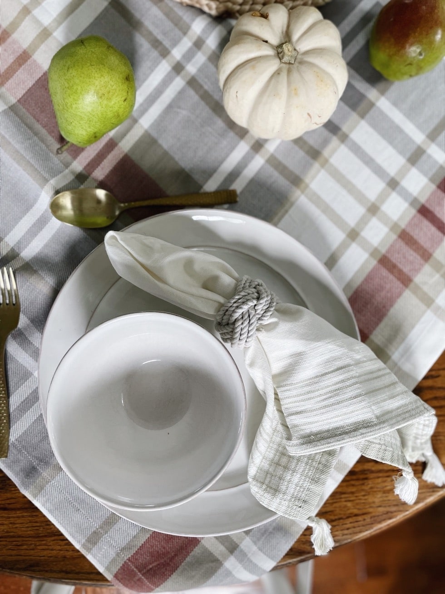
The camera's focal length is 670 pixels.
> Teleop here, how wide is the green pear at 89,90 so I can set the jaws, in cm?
7.0 cm.
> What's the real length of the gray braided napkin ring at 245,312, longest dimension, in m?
0.052 m.
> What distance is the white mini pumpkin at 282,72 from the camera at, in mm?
547 mm.
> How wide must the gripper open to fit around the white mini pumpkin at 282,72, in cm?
10.4 cm.
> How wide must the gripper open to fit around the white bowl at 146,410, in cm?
15.5 cm.
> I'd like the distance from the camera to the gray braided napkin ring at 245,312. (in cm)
50.1 cm.
